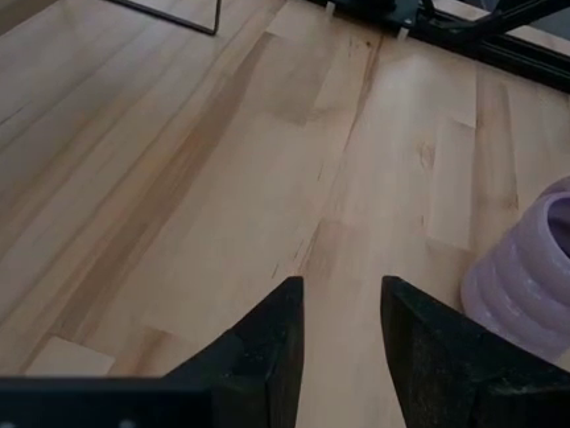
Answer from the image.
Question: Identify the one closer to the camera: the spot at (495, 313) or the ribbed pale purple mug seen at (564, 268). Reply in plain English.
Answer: The ribbed pale purple mug seen at (564, 268) is in front.

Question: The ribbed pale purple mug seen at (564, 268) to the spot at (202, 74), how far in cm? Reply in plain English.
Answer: It comes to 37.3cm.

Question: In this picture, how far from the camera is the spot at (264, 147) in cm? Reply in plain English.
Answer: About 40.2cm from the camera.

